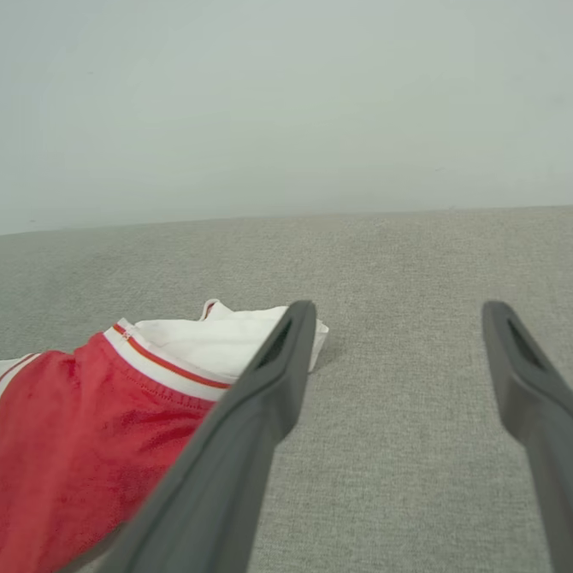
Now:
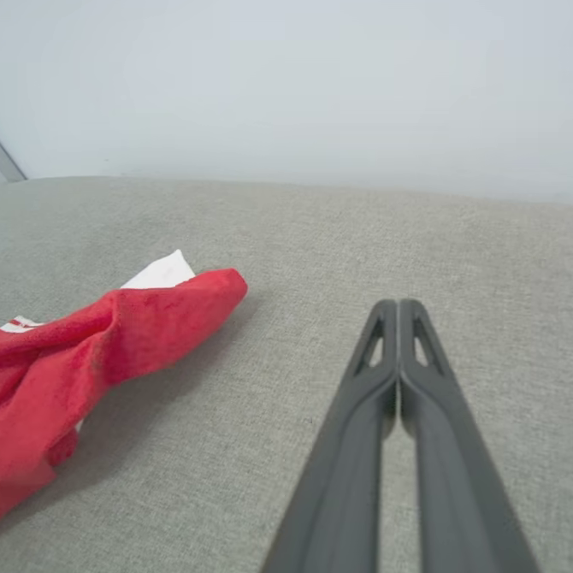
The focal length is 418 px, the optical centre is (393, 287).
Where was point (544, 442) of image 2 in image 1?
[445, 352]
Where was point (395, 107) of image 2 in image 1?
[310, 149]
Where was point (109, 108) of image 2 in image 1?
[36, 169]
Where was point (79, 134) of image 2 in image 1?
[3, 198]
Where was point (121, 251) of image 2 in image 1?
[81, 282]
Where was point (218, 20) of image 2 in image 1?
[146, 86]
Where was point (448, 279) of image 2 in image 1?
[368, 265]
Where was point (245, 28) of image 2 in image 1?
[172, 91]
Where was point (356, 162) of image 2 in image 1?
[281, 199]
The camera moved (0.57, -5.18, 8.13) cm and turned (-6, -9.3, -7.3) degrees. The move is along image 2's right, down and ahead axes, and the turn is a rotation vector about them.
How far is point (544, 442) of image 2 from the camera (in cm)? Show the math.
In image 1: (445, 352)
Lens distortion: small
Without the rotation = (445, 352) rotated by (6, 9.3, 7.3) degrees = (509, 320)
Shift in y = 320 - 442 = -122 px
Pixels from centre = 320 - 287 = 33 px
Depth = (focal length · move down - pixels from centre · move ahead) / shift = (418 · (-5.18) - 33 · 8.13) / (-122) = (-2165.24 - 268.29) / (-122) = -2433.53 / (-122) = 19.9 cm
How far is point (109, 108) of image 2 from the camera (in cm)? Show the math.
In image 1: (36, 169)
Lens distortion: too large to triangulate
Depth by eye ≈ 65.6 cm
